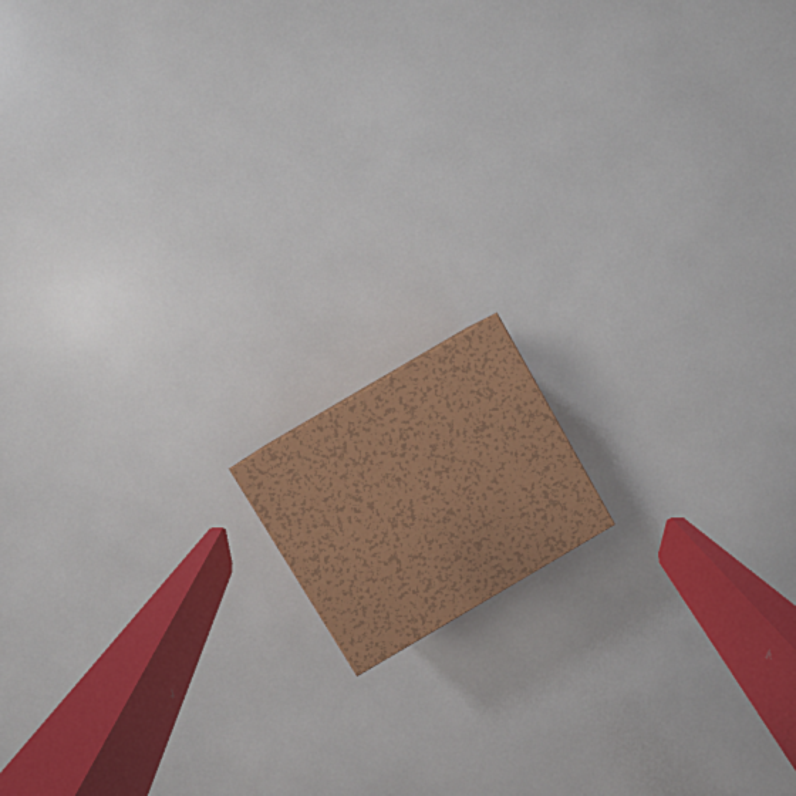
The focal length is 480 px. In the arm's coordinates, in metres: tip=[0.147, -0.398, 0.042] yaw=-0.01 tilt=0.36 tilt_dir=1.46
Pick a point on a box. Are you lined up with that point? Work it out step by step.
Box: pixel (422, 493)
Going straight down, the gripper lands at: (418, 472)
Offset right in the image ≈ 0.002 m
Offset up in the image ≈ -0.008 m
Image right, in the arm's axes = (cos(yaw), sin(yaw)) = (cos(-0.01), sin(-0.01)) = (1.000, -0.010)
Image up, in the arm's axes = (-sin(yaw), cos(yaw)) = (0.010, 1.000)
Move = offset right × image right + offset up × image up = 0.002 × (1.000, -0.010) + (-0.008) × (0.010, 1.000) = (0.002, -0.008) m
Goal = tip + move = (0.147, -0.398) + (0.002, -0.008) = (0.149, -0.406) m
Distance to move = √(0.002² + (-0.008)²) = 0.008 m
Lined up (within 0.02 m)? 0.008 < 0.02, so yes
